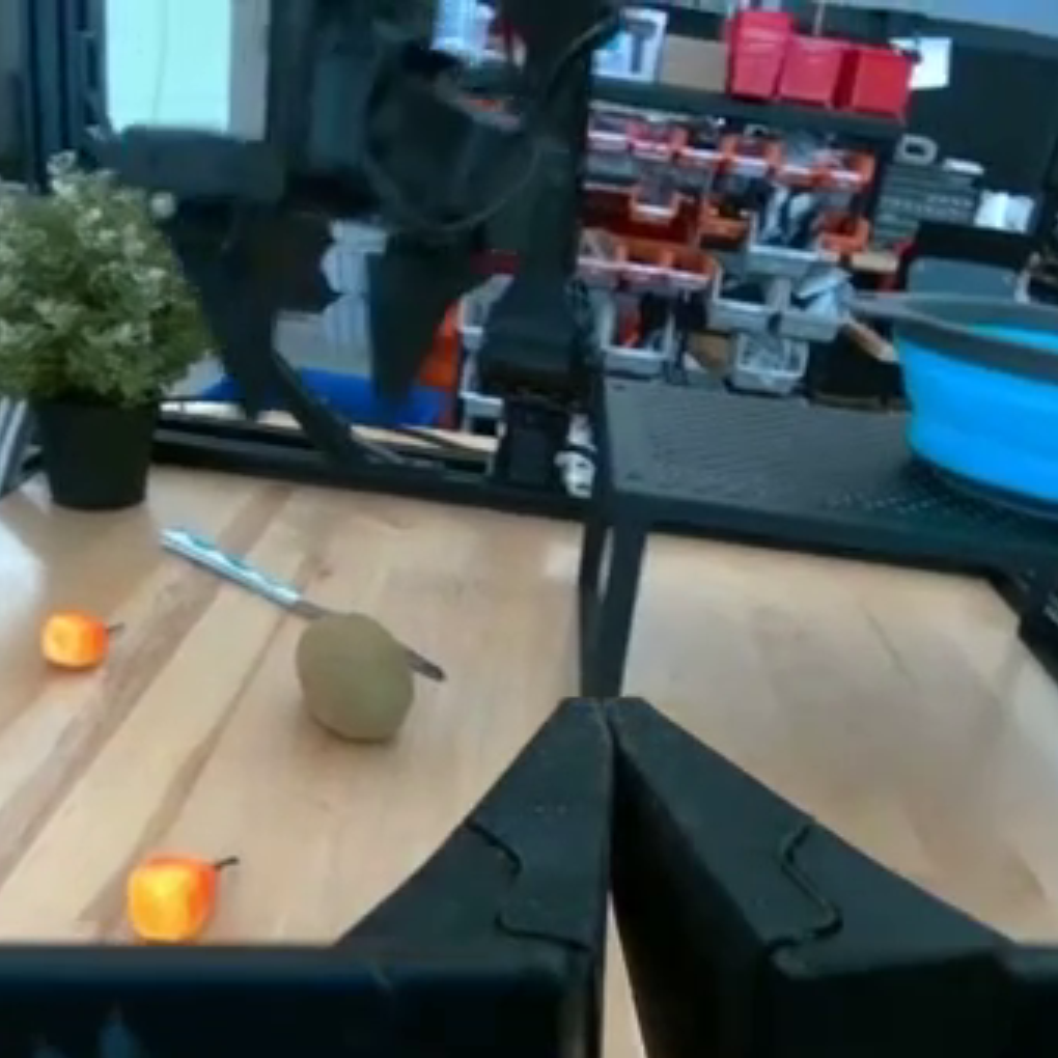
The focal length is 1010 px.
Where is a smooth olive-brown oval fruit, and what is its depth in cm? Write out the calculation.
Pixel: (353, 667)
Edges: (354, 614), (354, 739)
Apparent size = 739 - 614 = 125 px
Real size ≈ 5.9 cm
Depth = focal length * real size / apparent size = 1010 * 5.9 / 125 = 47.7 cm
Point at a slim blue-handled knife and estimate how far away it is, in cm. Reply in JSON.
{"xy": [194, 546], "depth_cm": 63.2}
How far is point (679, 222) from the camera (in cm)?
221.6
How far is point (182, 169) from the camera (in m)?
0.33
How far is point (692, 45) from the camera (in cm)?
205.9
